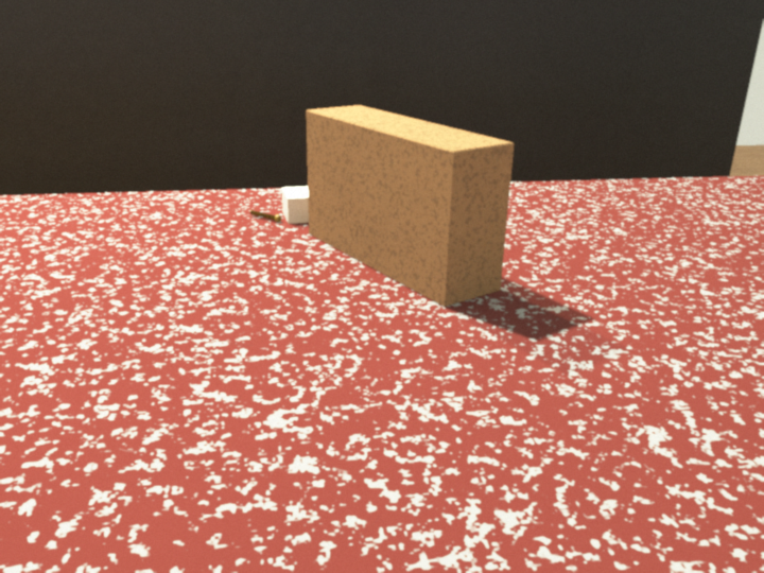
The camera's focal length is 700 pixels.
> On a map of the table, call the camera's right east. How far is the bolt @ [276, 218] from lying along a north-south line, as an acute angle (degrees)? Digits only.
58
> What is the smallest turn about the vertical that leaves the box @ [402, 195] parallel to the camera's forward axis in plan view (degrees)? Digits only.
36
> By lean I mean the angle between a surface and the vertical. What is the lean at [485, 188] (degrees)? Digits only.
0
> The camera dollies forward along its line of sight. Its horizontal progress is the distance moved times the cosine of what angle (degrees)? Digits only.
23
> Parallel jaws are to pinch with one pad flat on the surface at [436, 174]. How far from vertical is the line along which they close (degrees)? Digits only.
90
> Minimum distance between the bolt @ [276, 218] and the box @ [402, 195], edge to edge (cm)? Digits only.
3.9
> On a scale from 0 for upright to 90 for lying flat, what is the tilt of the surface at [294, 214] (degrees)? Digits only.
0
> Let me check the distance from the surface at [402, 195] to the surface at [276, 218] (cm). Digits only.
16.9
